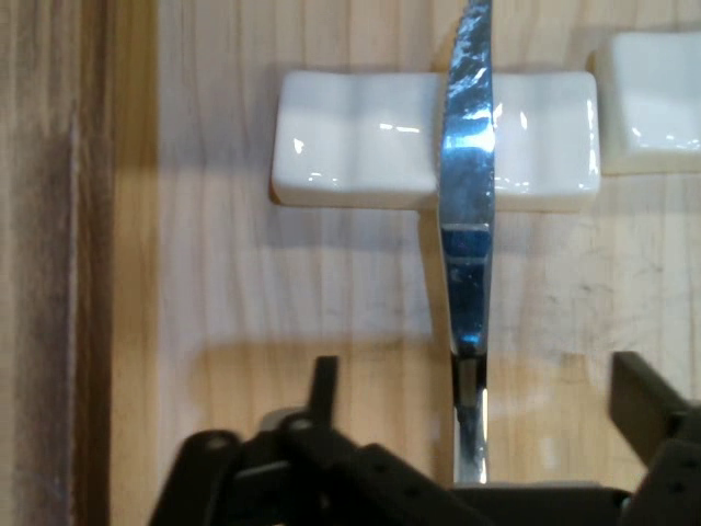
The knife at column 467, row 219 appears at a camera distance of 20.8 cm.
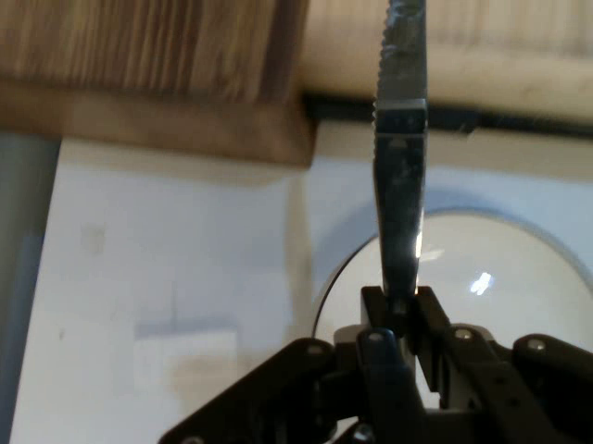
The spot at column 529, row 254 appears at a camera distance of 36.5 cm.
